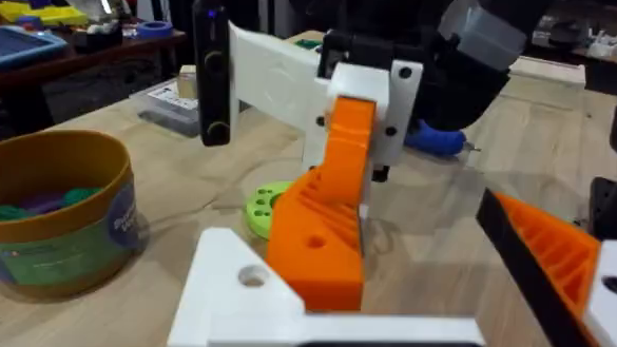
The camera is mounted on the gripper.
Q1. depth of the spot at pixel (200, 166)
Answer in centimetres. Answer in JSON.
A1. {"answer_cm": 49.7}

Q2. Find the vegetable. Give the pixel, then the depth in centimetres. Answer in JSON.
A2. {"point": null, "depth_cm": null}

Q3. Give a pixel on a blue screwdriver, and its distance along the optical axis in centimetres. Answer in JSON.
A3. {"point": [431, 139], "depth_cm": 54.0}

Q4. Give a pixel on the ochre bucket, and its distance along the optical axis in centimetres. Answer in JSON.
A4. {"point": [54, 216], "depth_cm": 27.5}

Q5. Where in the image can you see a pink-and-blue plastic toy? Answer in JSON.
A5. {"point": null}

